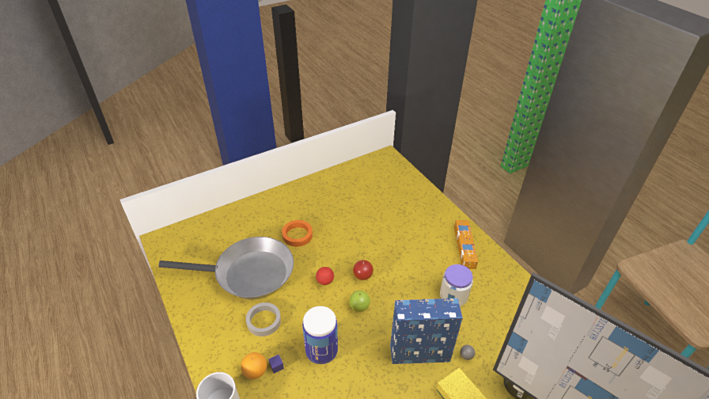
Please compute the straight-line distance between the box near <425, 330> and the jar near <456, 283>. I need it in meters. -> roughly 0.23 m
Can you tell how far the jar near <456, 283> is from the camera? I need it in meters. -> roughly 1.38 m
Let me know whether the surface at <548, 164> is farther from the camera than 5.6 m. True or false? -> false
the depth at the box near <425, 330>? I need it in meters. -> roughly 1.20 m
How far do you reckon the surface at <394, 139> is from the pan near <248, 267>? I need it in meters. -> roughly 1.09 m
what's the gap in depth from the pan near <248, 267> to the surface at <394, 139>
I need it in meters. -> roughly 0.81 m
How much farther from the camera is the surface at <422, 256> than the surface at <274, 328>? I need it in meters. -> roughly 0.22 m
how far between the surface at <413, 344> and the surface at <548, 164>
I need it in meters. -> roughly 1.37 m
